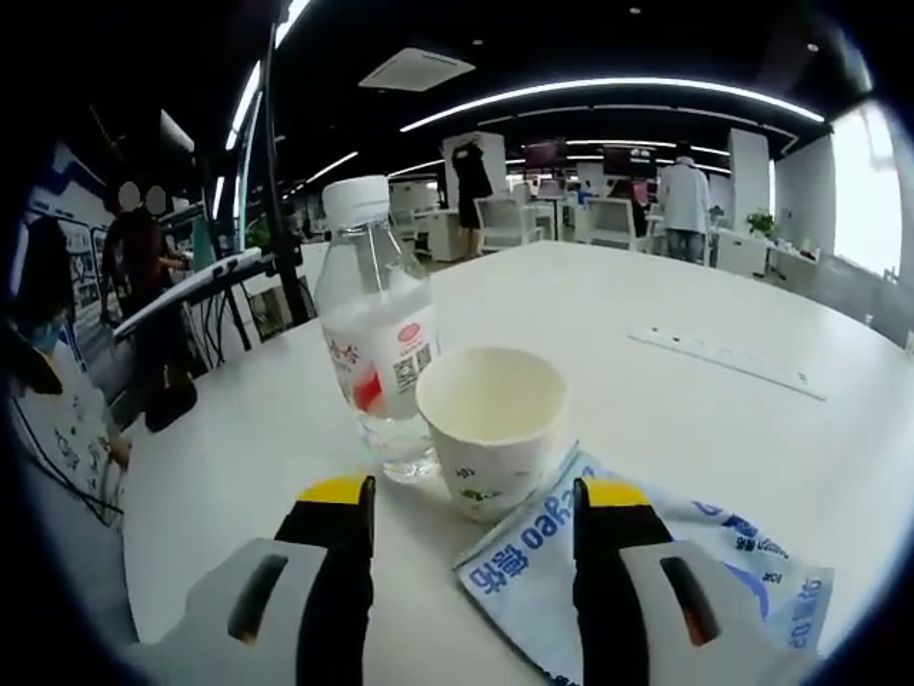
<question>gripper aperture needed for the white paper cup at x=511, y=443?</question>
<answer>5.9 centimeters.</answer>
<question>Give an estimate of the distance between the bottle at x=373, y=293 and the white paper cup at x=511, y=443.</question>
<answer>8.5 centimeters.</answer>
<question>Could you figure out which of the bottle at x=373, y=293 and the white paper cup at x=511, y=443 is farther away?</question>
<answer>The bottle.</answer>
